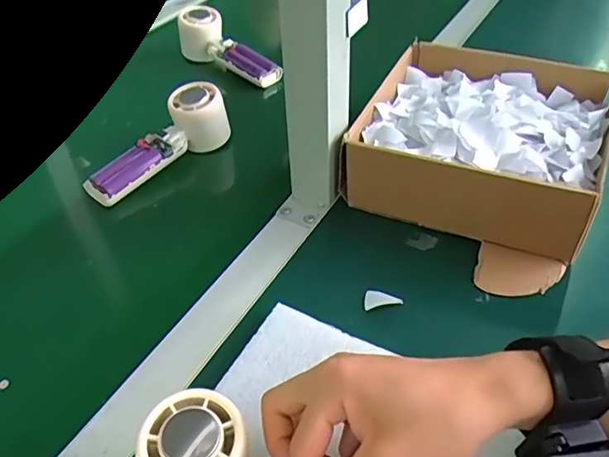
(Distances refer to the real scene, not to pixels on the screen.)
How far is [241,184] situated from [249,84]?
0.631 feet

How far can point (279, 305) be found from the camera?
39.6 cm

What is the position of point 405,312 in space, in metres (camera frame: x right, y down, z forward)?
(0.076, 0.064, 0.404)

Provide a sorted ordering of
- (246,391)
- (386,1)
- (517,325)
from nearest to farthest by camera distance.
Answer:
(246,391) → (517,325) → (386,1)

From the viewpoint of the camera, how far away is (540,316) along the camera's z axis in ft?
1.331

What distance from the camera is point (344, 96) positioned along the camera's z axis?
44.2 centimetres

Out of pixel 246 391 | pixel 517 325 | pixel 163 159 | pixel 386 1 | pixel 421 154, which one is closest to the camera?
pixel 246 391

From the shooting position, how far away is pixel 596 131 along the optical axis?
18.64 inches

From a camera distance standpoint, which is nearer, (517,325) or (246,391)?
(246,391)

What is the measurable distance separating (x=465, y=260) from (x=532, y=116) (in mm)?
153

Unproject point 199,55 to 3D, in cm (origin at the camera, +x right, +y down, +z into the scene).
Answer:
(-14.1, -23.2, 71.6)

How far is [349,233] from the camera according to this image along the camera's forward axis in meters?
0.474

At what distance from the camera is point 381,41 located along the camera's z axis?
1159 millimetres

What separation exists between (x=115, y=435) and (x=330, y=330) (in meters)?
0.158

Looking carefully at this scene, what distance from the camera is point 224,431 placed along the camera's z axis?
11.05 inches

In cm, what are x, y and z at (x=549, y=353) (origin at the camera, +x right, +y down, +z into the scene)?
(12.4, 6.3, 27.0)

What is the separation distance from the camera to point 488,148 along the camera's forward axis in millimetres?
437

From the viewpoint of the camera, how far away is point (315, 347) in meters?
0.374

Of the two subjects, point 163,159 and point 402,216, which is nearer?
point 402,216

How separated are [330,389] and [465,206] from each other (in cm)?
22.9

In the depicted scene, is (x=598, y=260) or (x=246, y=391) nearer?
(x=246, y=391)

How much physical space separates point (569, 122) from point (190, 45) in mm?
481

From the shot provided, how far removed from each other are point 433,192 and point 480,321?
0.361ft
